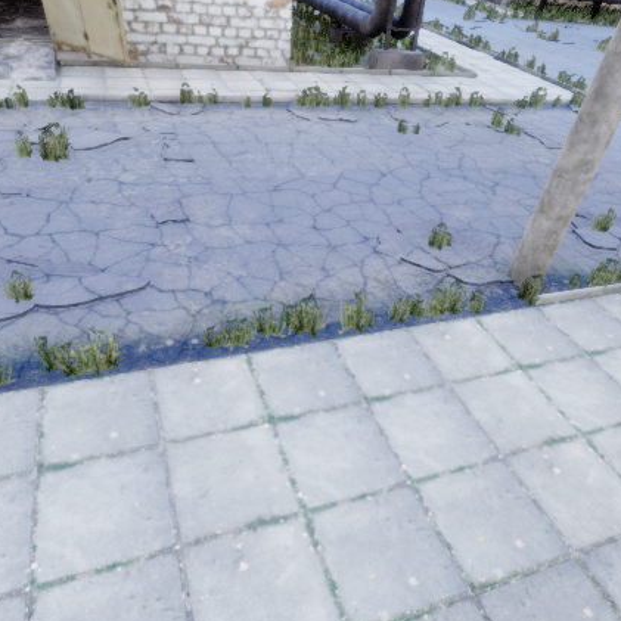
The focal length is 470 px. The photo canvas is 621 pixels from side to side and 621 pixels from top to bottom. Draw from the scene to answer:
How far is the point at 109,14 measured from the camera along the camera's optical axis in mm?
12087

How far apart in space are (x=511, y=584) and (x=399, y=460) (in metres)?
1.32

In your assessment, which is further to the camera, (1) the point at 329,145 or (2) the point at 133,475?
(1) the point at 329,145

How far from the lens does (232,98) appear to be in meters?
12.3

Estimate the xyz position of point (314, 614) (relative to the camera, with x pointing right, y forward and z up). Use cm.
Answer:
(3, 308, -214)

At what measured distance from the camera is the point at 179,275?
6273mm

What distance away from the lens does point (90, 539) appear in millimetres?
3394

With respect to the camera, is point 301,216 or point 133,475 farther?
point 301,216

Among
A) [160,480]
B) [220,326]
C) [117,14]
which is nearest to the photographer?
[160,480]

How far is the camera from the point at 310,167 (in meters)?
9.59

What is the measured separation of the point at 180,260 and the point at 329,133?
20.2 feet

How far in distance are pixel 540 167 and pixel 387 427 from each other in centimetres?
882

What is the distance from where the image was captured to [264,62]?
1551 cm

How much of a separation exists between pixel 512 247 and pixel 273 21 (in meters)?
11.1

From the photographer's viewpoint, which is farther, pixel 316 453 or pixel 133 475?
pixel 316 453

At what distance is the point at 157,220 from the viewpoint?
7287 mm

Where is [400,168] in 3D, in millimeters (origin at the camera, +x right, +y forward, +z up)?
(1838, 9979, 2803)

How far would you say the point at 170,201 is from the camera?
7.82 m

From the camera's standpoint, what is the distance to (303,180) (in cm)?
905

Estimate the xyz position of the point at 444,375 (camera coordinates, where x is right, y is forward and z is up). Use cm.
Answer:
(150, 517, -74)

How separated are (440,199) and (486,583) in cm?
701

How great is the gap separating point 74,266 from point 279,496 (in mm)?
4162

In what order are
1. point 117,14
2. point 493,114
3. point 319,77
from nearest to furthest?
point 117,14, point 493,114, point 319,77
